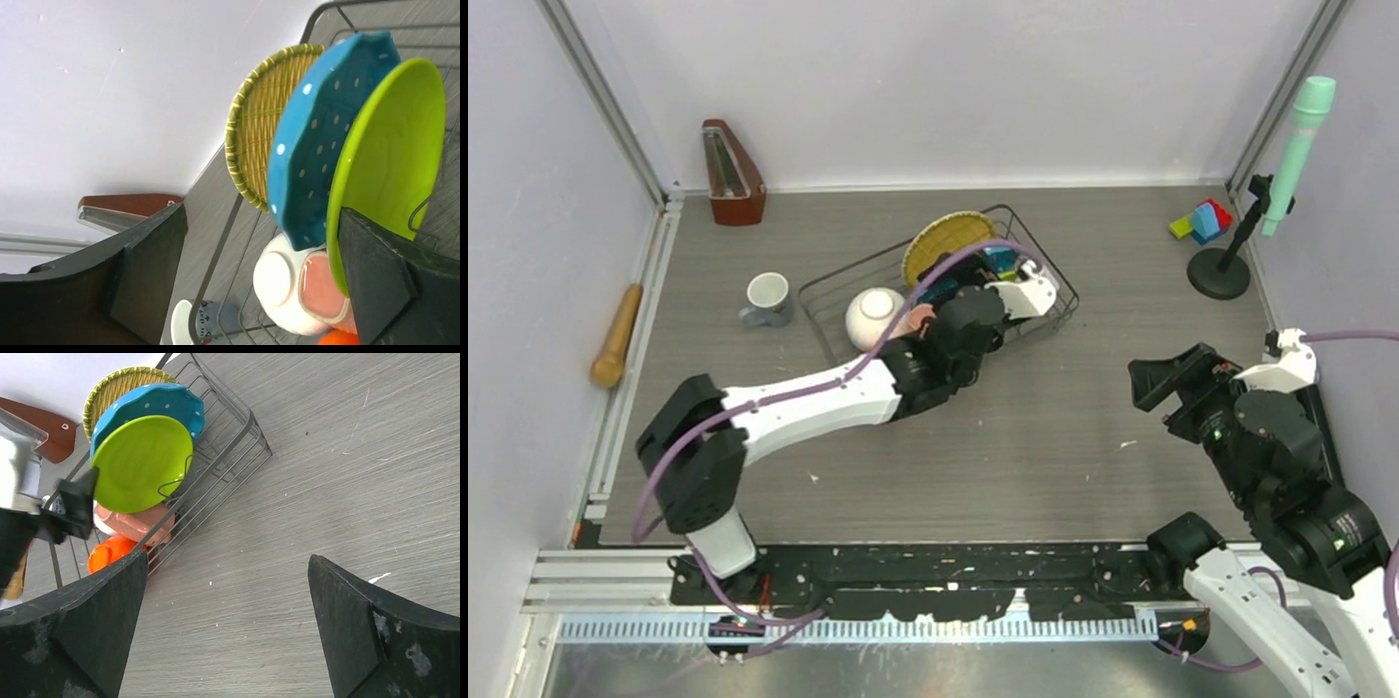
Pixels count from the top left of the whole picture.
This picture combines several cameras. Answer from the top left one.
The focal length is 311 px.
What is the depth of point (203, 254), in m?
0.59
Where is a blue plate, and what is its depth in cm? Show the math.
Location: (320, 122)
Opposite edges: (282, 231), (363, 34)
Apparent size = √((363 − 282)² + (231 − 34)²) = 213 px
Actual size ≈ 15.0 cm
Distance = focal length × actual size ÷ apparent size = 311 × 15.0 ÷ 213 = 21.9 cm
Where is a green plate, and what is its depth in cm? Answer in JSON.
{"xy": [391, 151], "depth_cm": 20.4}
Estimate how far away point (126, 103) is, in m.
0.53
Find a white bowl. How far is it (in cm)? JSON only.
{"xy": [277, 280], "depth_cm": 31.2}
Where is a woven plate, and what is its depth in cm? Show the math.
Location: (259, 137)
Opposite edges: (238, 190), (288, 46)
Apparent size = √((288 − 238)² + (190 − 46)²) = 152 px
Actual size ≈ 14.0 cm
Distance = focal length × actual size ÷ apparent size = 311 × 14.0 ÷ 152 = 28.6 cm
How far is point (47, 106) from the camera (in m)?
0.49
